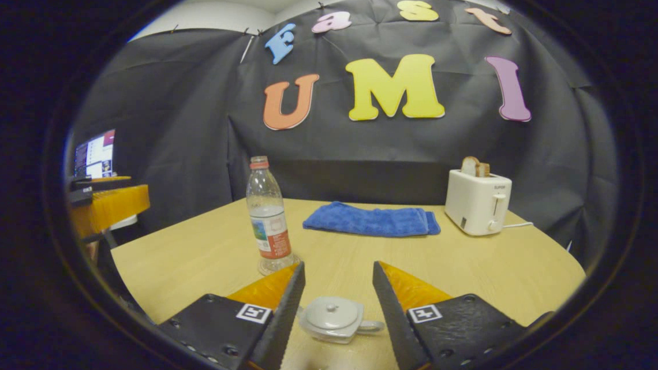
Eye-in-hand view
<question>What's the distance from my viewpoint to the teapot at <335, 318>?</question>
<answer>About 13.7 cm from the camera.</answer>
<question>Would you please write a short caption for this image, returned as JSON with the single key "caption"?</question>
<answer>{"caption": "A gripper reaching over a table with a bottle, a blue towel and a toaster"}</answer>
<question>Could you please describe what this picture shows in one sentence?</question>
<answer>A fisheye view past a gripper's two jaws shows a wooden table with a plastic bottle, a folded blue towel, a white toaster holding bread and a small pale lidded item, in front of a black backdrop with colourful letters.</answer>
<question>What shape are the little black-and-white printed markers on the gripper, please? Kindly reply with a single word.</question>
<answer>Square</answer>
